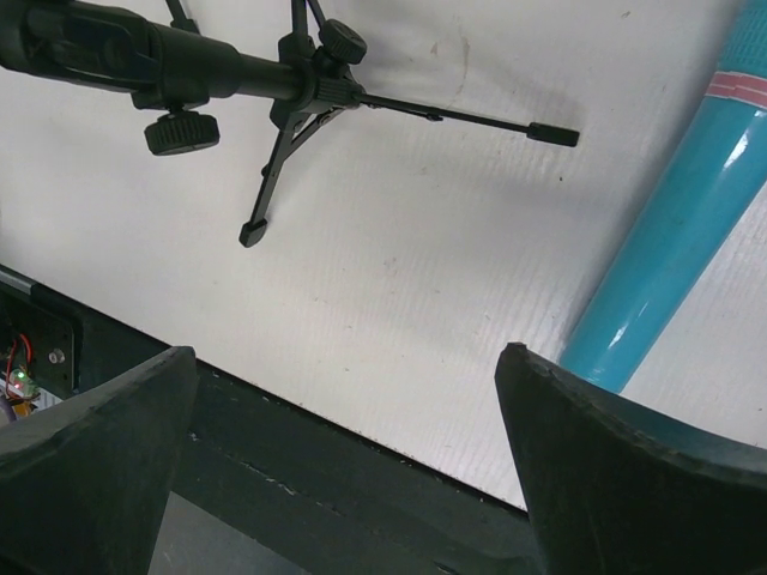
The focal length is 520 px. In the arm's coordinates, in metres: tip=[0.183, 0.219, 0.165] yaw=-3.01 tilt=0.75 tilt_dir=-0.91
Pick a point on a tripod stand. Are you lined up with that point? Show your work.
Tripod stand: pixel (79, 42)
Going straight down, the gripper lands at: (467, 261)
Error right in the image: about -0.042 m
Error up in the image: about 0.079 m
Image right, in the arm's axes = (cos(yaw), sin(yaw)) = (cos(-3.01), sin(-3.01)) = (-0.991, -0.131)
Image up, in the arm's axes = (-sin(yaw), cos(yaw)) = (0.131, -0.991)
Move = error right * image right + error up * image up = -0.042 * (-0.991, -0.131) + 0.079 * (0.131, -0.991) = (0.052, -0.073) m
New position = tip + move = (0.183, 0.219) + (0.052, -0.073) = (0.235, 0.146) m
Length of the move = sqrt(0.052^2 + (-0.073)^2) = 0.090 m
Lined up (within 0.02 m)? 0.090 >= 0.02, so no
